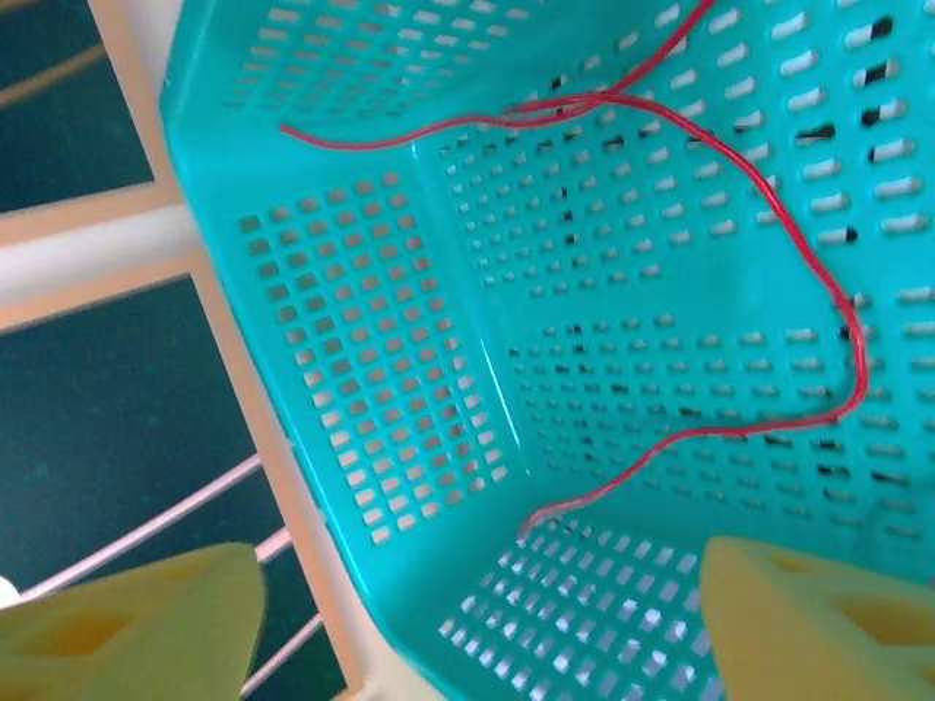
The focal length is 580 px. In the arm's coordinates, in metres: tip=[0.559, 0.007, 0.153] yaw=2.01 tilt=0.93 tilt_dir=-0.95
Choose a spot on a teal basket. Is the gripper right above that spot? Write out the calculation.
Teal basket: at (482, 313)
Going straight down, the gripper lands at: (848, 312)
Offset right in the image ≈ -0.151 m
Offset up in the image ≈ -0.065 m
Image right, in the arm's axes = (cos(yaw), sin(yaw)) = (cos(2.01), sin(2.01)) = (-0.425, 0.905)
Image up, in the arm's axes = (-sin(yaw), cos(yaw)) = (-0.905, -0.425)
Move = offset right * image right + offset up * image up = -0.151 * (-0.425, 0.905) + (-0.065) * (-0.905, -0.425) = (0.123, -0.109) m
New position = tip + move = (0.559, 0.007) + (0.123, -0.109) = (0.682, -0.102) m
Length of the move = sqrt(0.123^2 + (-0.109)^2) = 0.164 m
Lined up (within 0.02 m)? 0.164 >= 0.02, so no
